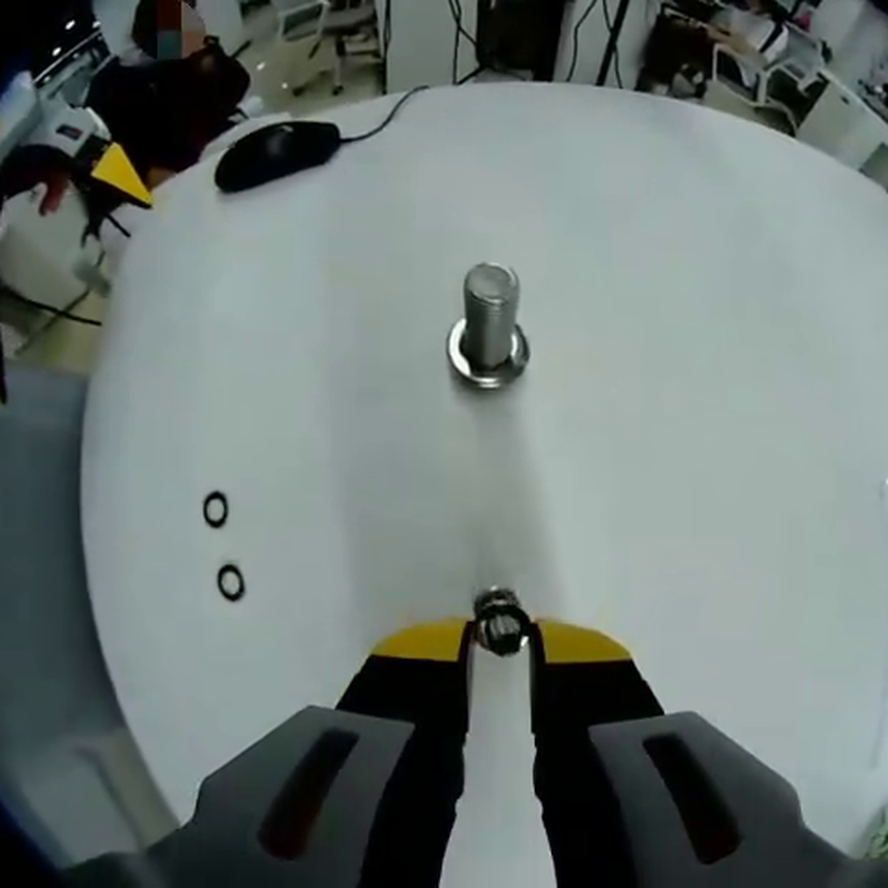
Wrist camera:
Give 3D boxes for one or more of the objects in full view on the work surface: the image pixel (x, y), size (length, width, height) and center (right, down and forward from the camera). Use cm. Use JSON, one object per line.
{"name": "silver metal bolt", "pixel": [487, 348], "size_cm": [3.2, 2.2, 6.7], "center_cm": [1.7, -4.0, 15.0]}

